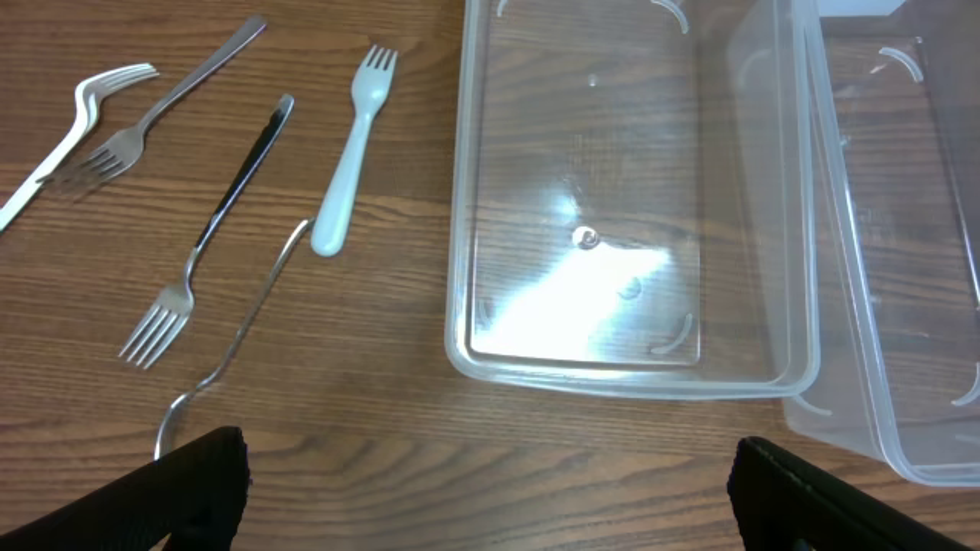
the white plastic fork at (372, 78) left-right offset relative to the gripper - left 0.08 m
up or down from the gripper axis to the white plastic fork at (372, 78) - up
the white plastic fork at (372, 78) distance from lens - 0.35 m
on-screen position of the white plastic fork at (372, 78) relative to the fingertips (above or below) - above
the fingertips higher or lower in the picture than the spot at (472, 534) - higher
